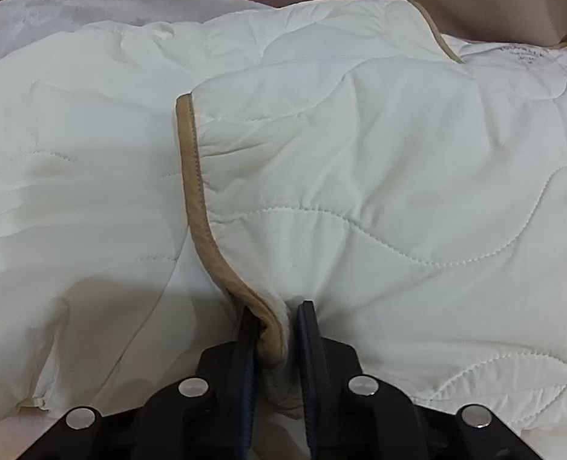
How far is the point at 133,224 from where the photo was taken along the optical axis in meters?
0.129

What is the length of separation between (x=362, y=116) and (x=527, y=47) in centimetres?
20.0

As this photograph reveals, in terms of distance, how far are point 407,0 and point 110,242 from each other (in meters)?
0.245

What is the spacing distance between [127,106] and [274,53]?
0.262ft

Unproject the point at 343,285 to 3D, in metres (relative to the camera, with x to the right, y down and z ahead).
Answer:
(0.020, 0.019, 0.126)

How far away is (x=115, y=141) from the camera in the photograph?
0.145 m

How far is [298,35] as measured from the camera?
188mm

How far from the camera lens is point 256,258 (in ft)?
0.410

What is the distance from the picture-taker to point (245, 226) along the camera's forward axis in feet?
0.426

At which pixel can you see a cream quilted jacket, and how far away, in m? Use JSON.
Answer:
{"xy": [459, 188], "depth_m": 0.141}

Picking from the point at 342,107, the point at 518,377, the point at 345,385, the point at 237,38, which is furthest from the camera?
the point at 237,38

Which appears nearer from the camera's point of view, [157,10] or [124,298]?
[124,298]

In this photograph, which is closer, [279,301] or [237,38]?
[279,301]

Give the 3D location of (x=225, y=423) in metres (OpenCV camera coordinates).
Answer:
(-0.012, 0.041, 0.071)

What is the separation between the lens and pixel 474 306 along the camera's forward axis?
12.2 centimetres

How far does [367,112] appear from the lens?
0.513 feet

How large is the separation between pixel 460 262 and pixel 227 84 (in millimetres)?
123

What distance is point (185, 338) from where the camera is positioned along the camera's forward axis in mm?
114
